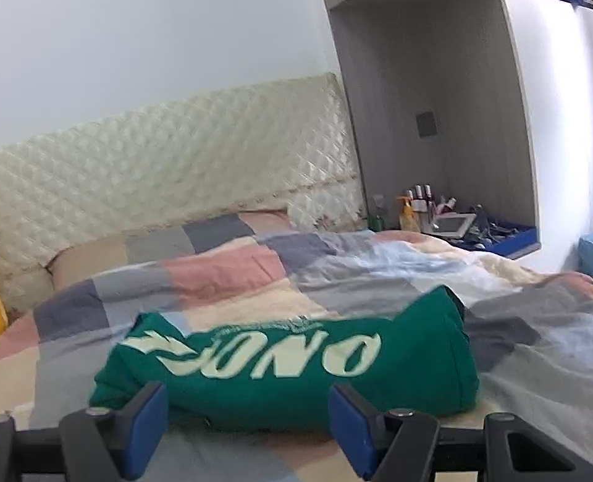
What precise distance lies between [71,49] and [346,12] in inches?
36.10

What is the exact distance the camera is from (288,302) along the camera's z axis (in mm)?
910

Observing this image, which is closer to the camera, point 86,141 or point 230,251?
point 230,251

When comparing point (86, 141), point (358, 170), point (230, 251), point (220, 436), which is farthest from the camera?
point (358, 170)

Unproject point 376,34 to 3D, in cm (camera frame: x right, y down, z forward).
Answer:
(29.9, -74.3, 150.3)

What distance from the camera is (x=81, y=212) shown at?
3.883ft

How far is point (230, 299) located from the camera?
0.954 metres

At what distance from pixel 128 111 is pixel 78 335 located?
69.5 centimetres

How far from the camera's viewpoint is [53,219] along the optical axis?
115.4cm

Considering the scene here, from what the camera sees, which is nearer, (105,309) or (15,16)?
(105,309)

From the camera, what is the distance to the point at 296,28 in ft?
4.765

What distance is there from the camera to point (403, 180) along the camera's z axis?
1610 millimetres

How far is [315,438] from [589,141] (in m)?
1.546

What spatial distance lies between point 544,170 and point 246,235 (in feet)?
3.205

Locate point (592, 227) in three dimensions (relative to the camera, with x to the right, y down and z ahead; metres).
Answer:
(1.115, -0.078, 1.450)

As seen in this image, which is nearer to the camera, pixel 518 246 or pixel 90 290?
pixel 90 290

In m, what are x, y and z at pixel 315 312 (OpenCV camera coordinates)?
(0.037, 0.132, 0.837)

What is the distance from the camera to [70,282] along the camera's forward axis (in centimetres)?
102.9

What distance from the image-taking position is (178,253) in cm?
111.5

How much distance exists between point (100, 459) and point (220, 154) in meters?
1.304

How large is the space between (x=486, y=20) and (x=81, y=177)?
4.404ft

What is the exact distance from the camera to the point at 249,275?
98.7 cm

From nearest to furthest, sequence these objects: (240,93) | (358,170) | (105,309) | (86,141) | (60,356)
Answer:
(60,356), (105,309), (86,141), (240,93), (358,170)
